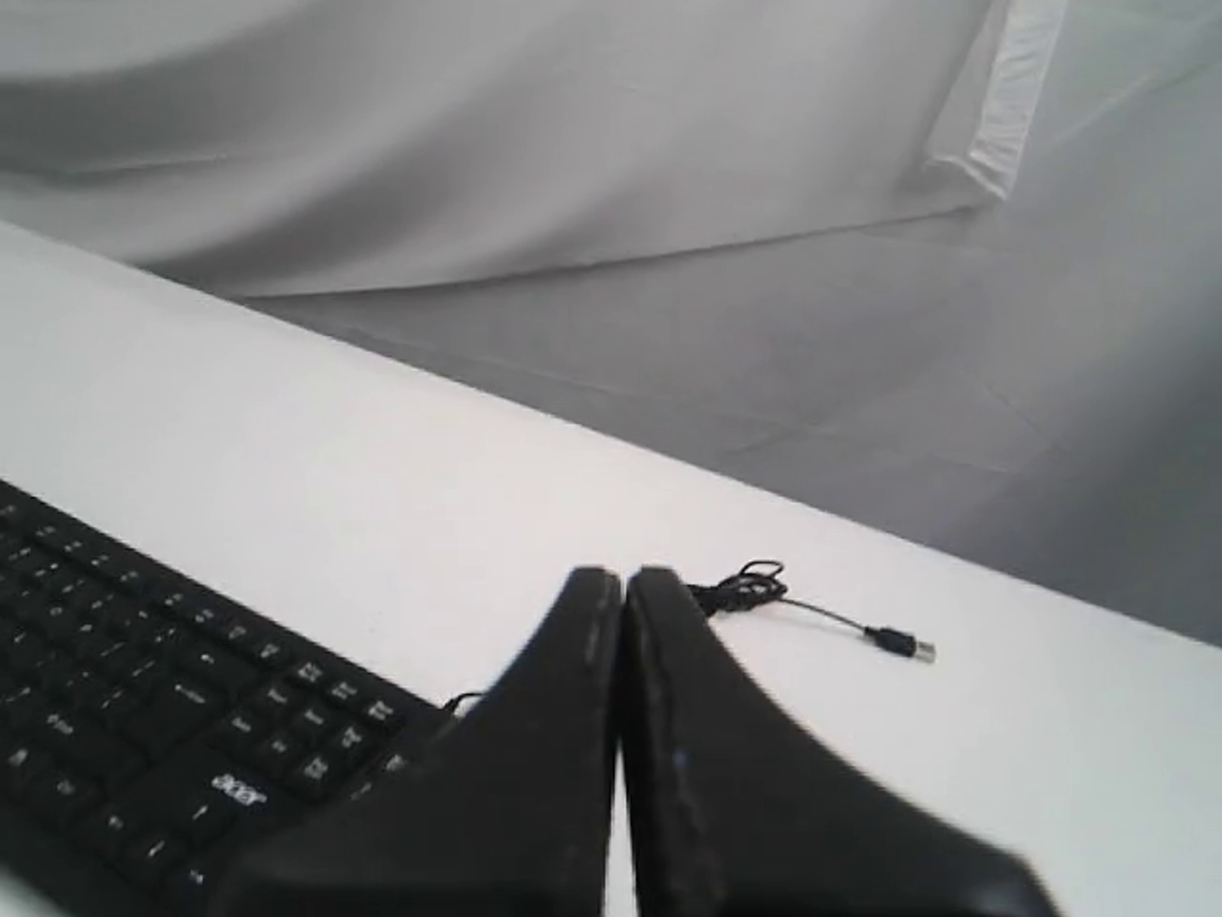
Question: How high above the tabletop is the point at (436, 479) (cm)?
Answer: 0.0

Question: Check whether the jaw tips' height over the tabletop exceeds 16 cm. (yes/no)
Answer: Yes.

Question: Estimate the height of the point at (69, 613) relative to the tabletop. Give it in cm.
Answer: 2.1

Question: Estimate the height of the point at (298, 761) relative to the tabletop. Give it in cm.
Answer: 2.2

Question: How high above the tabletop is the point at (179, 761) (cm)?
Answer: 2.0

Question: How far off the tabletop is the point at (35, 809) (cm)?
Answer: 1.7

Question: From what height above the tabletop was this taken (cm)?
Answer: 30.6

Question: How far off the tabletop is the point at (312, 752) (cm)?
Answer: 2.3

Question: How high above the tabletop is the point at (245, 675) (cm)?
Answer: 2.3

